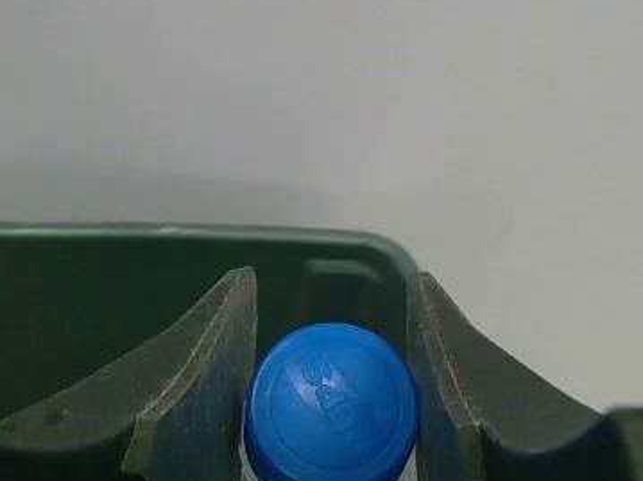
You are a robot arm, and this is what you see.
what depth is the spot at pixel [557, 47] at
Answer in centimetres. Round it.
37 cm.
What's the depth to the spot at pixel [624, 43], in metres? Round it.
0.37 m.
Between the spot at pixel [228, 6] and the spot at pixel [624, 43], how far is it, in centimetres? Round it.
22 cm.
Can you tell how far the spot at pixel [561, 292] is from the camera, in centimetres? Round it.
47 cm.
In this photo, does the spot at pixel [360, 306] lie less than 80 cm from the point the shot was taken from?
Yes.
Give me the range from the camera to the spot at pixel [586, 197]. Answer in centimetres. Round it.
43 cm.
